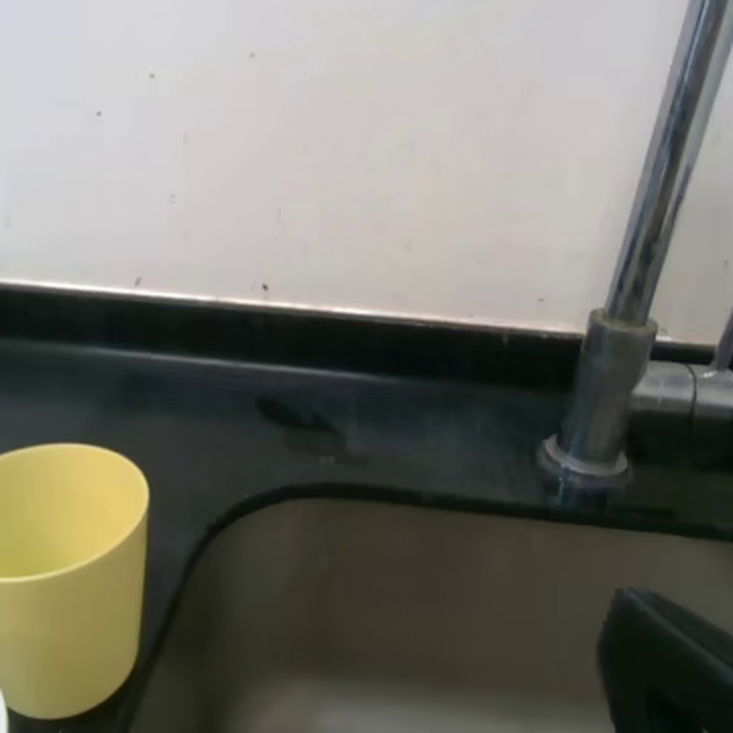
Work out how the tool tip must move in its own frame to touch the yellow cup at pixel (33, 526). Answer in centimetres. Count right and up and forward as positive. -10.3, -10.8, 13.9
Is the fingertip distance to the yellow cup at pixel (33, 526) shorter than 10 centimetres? no
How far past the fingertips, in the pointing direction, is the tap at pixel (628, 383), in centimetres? 26.1
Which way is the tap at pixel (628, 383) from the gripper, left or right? right
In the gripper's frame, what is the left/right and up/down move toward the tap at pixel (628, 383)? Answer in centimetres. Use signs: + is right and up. 19.2, -10.6
